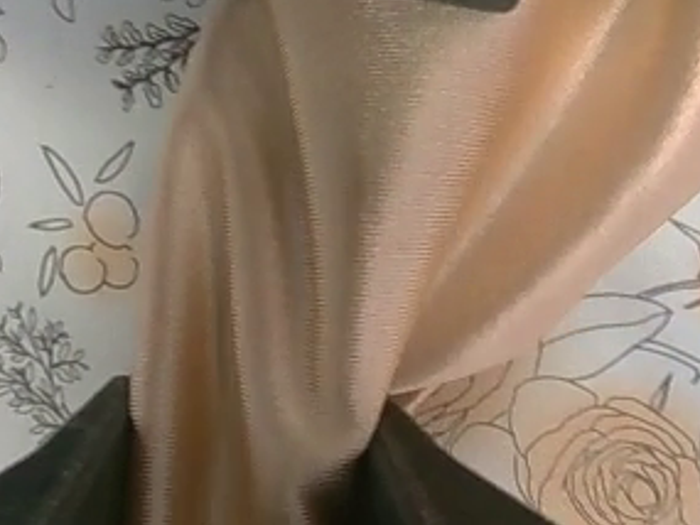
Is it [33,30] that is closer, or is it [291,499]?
[291,499]

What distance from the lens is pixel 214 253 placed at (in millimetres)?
125

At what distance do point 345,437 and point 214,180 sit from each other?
38 mm

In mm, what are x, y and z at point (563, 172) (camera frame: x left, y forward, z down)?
(-26, 124, -11)

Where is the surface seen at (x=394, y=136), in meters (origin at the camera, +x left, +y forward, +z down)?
(-0.005, 0.115, -0.015)

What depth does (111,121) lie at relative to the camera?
0.157 m

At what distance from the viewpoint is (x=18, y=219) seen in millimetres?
158

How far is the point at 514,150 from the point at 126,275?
70 mm

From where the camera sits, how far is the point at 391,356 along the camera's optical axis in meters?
0.120

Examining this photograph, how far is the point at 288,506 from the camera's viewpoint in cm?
12.2

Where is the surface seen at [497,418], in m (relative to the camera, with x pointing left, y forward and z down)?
(-0.023, 0.155, 0.025)

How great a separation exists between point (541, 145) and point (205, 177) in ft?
0.145

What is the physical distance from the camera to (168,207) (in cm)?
14.4

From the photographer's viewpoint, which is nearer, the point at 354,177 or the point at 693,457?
the point at 354,177

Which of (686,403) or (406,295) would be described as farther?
(686,403)

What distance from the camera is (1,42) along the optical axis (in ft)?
0.519

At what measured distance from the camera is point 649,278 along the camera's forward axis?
0.154m

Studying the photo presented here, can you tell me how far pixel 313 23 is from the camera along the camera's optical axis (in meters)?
0.122

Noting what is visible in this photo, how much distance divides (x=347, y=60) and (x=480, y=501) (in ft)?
0.180

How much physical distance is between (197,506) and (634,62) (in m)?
0.078

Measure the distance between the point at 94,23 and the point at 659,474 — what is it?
11.6cm
